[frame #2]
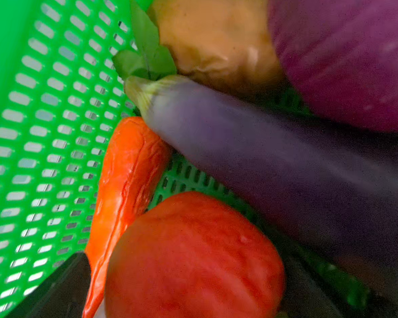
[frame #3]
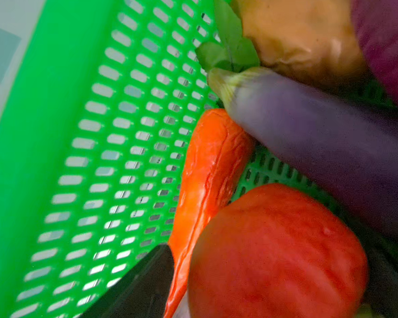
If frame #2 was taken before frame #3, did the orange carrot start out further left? yes
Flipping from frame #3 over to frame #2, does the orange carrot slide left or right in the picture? left
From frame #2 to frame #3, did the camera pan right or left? left
